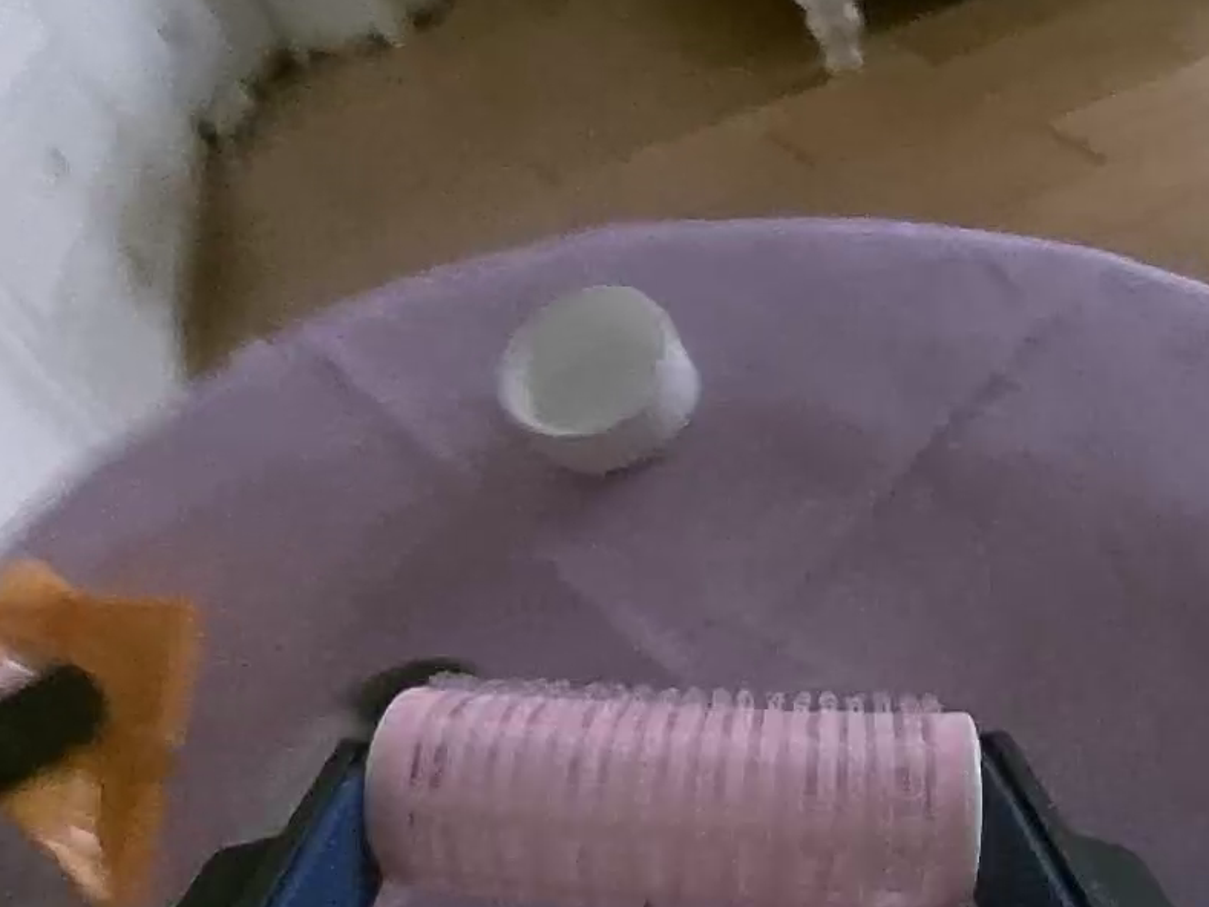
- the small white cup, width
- 3.8 cm
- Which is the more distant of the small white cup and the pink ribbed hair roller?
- the small white cup
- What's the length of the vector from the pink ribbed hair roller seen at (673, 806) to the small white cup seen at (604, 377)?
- 10.5 cm
